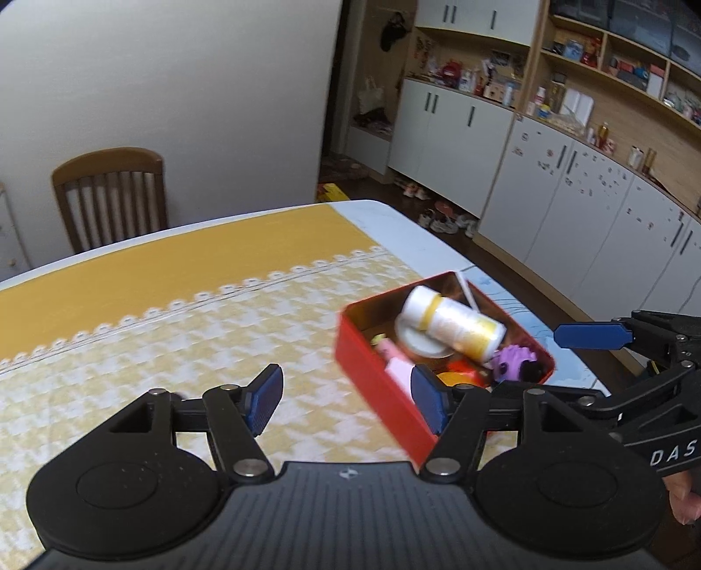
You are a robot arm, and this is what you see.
Q: depth of the red tin box at x=373, y=373
Reply in plain English.
A: Its depth is about 0.287 m.
Q: checking depth order, the wooden chair at x=109, y=193 or the point at x=151, y=346 nearer the camera? Reply in plain English.
A: The nearer one is the point at x=151, y=346.
Q: Quick one: depth of the purple toy at x=515, y=359? Reply in plain English.
A: Roughly 0.314 m from the viewpoint.
